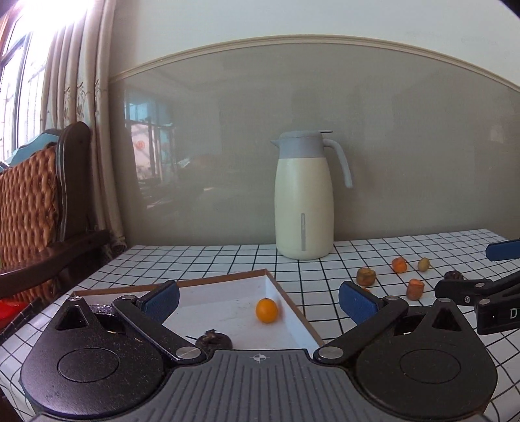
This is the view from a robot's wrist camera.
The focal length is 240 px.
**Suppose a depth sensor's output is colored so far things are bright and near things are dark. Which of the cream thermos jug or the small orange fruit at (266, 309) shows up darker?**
the small orange fruit

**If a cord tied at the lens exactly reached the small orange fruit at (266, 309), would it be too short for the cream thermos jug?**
yes

